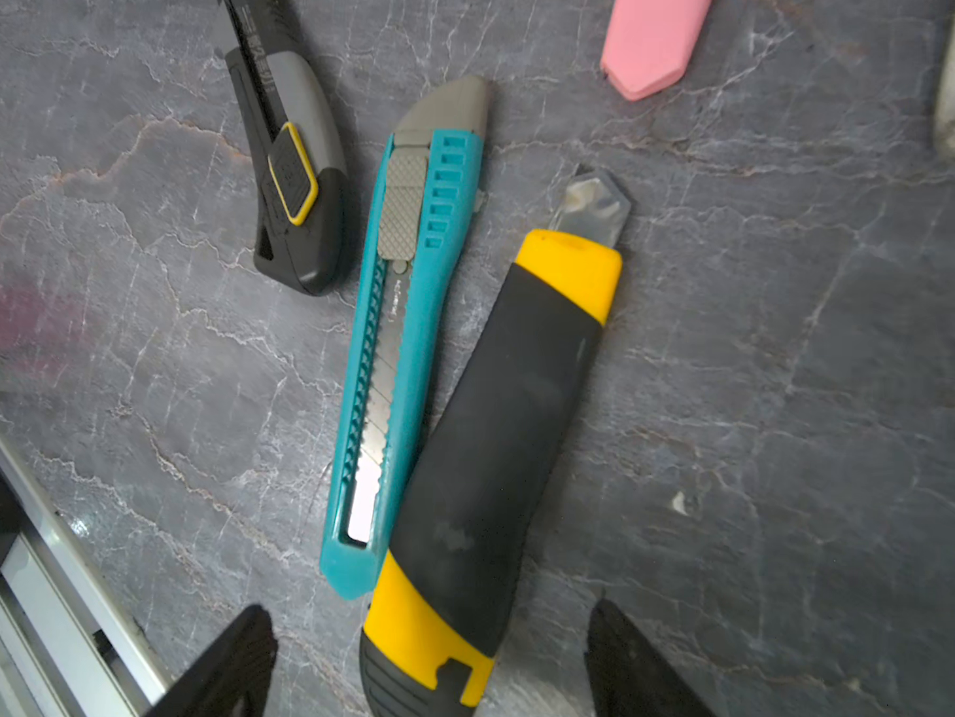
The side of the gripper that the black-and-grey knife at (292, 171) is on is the left.
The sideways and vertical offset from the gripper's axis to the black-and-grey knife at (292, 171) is 0.04 m left and 0.08 m up.
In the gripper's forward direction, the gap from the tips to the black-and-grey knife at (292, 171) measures 0.09 m.
